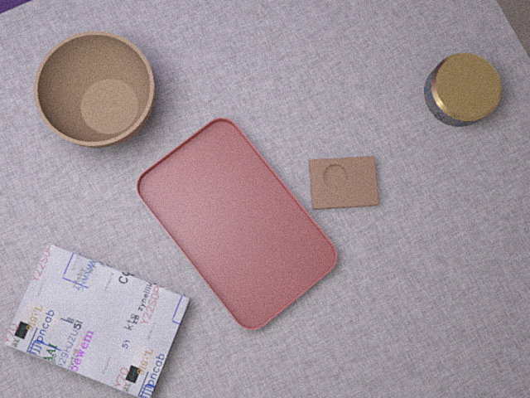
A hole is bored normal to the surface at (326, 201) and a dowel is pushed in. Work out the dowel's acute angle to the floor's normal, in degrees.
0
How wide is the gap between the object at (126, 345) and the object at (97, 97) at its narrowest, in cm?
11.6
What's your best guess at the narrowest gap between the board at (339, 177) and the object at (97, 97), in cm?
19.2
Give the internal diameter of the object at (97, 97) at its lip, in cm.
12.2
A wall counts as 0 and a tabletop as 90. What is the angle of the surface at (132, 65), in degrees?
24
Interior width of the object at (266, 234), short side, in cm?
14.0
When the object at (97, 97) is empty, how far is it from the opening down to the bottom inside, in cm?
6.6
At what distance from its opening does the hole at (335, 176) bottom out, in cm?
0.5
